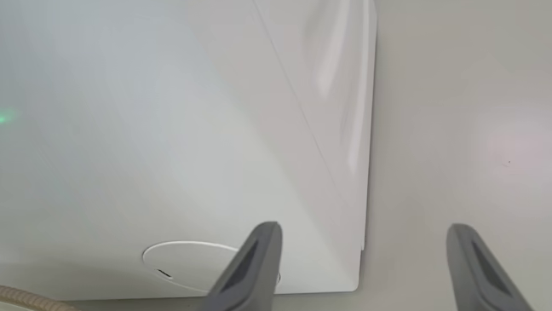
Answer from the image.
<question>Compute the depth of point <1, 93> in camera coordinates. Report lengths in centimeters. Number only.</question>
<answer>20.6</answer>
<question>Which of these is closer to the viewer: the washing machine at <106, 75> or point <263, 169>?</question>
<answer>washing machine at <106, 75></answer>
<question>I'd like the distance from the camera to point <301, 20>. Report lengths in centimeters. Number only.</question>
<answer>27.2</answer>
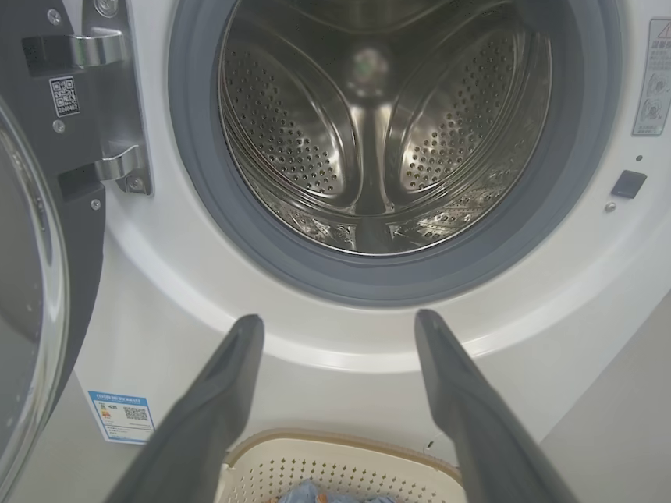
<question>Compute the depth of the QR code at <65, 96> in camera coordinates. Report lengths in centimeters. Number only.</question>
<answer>21.7</answer>
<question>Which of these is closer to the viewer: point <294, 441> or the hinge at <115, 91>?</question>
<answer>hinge at <115, 91></answer>
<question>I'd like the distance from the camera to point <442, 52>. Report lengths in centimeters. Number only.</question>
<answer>52.7</answer>
